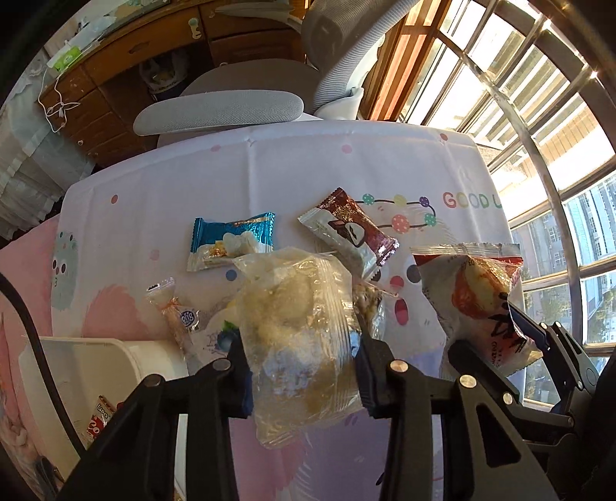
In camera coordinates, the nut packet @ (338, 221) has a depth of 20.4 cm.
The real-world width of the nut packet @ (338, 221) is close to 4.3 cm.
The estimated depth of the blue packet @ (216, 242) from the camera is 19.2 cm.
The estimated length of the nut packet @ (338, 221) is 7.9 cm.
